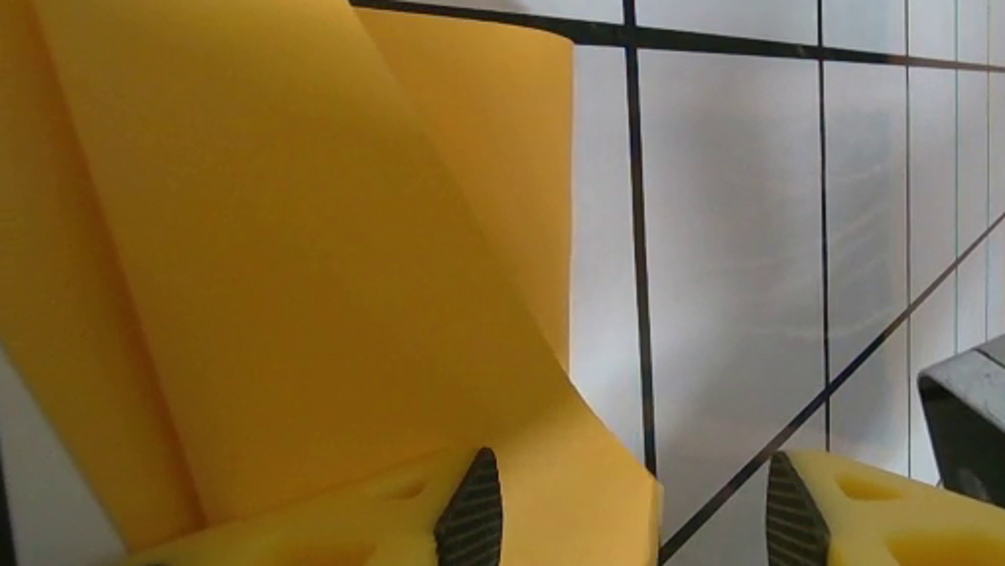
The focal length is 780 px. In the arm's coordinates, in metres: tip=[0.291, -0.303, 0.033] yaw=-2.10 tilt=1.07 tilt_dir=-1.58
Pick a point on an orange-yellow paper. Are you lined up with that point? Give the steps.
Orange-yellow paper: pixel (341, 332)
Going straight down, the gripper lands at: (504, 454)
Error right in the image ~ -0.024 m
Error up in the image ~ 0.019 m
Image right, in the arm's axes = (cos(yaw), sin(yaw)) = (cos(-2.10), sin(-2.10)) = (-0.505, -0.863)
Image up, in the arm's axes = (-sin(yaw), cos(yaw)) = (0.863, -0.505)
Move = error right * image right + error up * image up = -0.024 * (-0.505, -0.863) + 0.019 * (0.863, -0.505) = (0.029, 0.011) m
Target = tip + move = (0.291, -0.303) + (0.029, 0.011) = (0.320, -0.292) m
Distance to move = sqrt(0.029**2 + 0.011**2) = 0.031 m
Lined up (within 0.02 m)? 0.031 >= 0.02, so no
